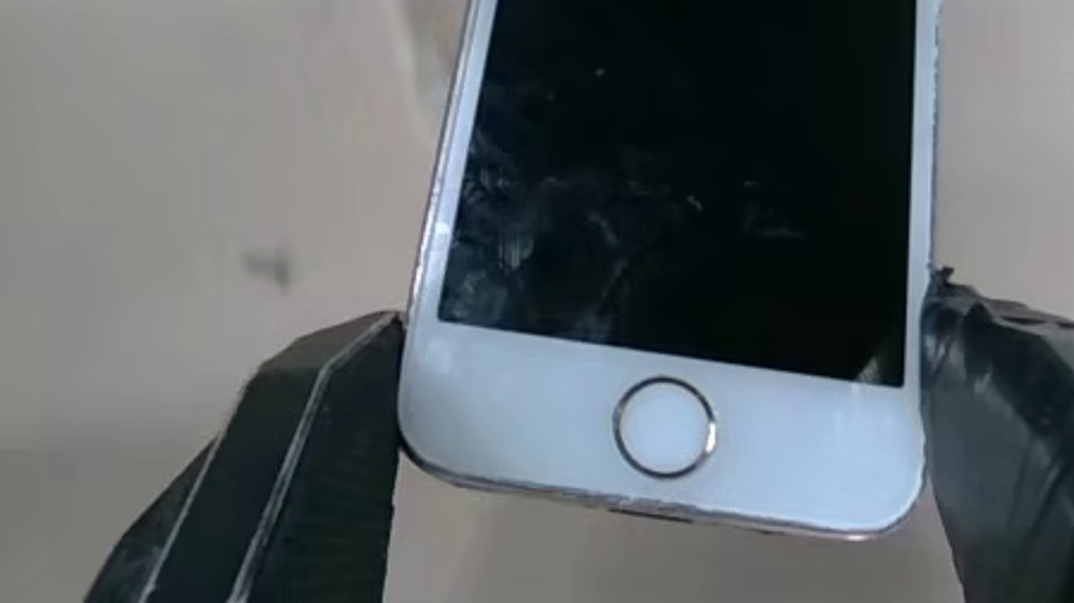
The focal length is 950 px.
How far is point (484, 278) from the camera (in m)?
0.098
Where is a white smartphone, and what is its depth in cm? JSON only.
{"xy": [668, 293], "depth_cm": 9.8}
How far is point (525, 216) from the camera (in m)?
0.100
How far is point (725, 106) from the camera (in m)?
0.104
